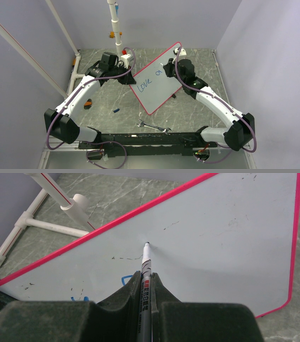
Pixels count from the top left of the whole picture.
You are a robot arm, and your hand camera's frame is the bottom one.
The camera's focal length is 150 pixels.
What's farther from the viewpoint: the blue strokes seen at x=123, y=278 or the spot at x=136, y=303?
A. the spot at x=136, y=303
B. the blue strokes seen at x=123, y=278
B
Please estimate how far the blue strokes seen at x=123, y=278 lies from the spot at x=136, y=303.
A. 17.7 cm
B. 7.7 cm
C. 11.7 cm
C
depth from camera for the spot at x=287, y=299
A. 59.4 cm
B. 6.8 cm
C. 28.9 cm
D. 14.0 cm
C
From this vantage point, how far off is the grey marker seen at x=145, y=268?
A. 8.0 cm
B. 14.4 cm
B
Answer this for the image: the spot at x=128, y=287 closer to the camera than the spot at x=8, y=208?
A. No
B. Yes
B
